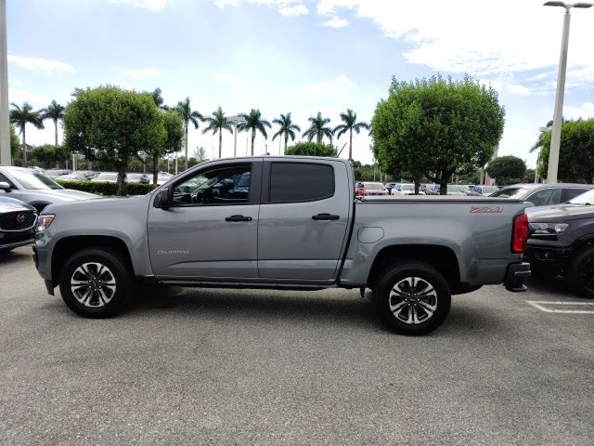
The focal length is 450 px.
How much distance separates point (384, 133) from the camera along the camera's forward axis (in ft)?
82.3

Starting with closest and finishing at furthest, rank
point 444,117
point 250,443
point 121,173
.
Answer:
point 250,443, point 444,117, point 121,173

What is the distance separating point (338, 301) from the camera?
6.21 m

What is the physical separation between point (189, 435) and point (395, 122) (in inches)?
904

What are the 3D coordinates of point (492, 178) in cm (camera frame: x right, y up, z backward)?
(2961, 668, -6794)

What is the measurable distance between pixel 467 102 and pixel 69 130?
22.3 m

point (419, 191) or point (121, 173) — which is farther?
point (419, 191)

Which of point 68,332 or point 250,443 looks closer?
point 250,443

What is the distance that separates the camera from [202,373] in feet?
12.3

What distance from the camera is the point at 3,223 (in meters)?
8.00

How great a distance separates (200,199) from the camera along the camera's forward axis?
5.14 metres

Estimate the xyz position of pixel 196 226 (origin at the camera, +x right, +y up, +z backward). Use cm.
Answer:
(-111, -4, -495)

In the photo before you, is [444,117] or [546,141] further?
[546,141]

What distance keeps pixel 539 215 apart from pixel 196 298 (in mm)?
5397

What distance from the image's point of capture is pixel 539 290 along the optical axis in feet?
23.7

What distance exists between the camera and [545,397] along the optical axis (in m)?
3.47

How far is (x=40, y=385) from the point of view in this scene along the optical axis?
3.45 m

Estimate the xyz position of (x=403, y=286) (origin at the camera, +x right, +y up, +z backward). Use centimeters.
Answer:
(112, -67, -473)

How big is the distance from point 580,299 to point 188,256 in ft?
18.6

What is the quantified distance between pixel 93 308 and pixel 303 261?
8.01 feet

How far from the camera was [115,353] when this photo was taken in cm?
413

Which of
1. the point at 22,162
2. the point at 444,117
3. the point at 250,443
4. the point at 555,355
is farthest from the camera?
the point at 22,162

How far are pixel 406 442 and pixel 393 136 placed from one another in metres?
22.3
